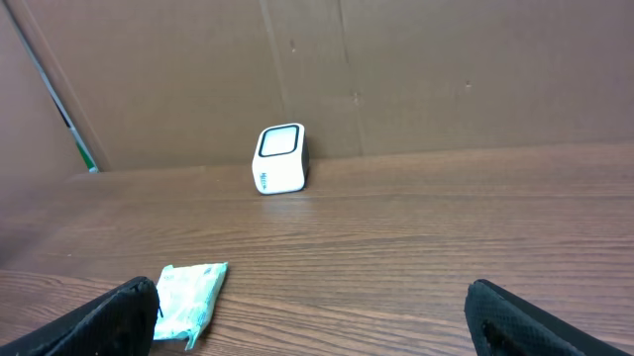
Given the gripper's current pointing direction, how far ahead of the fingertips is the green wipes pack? 184 millimetres
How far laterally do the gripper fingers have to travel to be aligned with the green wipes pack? Left 132 millimetres
